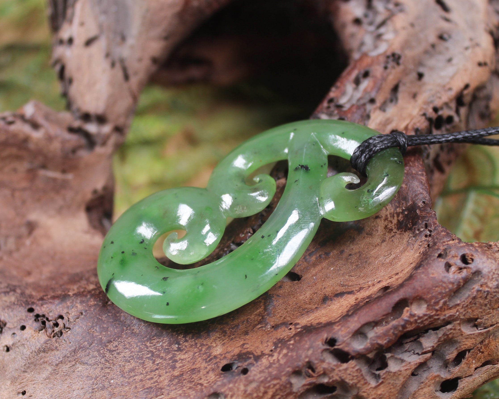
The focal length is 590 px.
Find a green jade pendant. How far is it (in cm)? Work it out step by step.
Pixel: (239, 199)
Endpoints: (107, 294), (397, 149)
Size in pixels = sqrt((397 - 107)^2 + (294 - 149)^2) = 324 px
True size ≈ 5.0 cm
Depth = focal length * true size / size in pixels = 590 * 5.0 / 324 = 9.1 cm
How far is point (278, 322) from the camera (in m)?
0.09
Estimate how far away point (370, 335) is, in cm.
8.3
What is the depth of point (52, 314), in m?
0.10
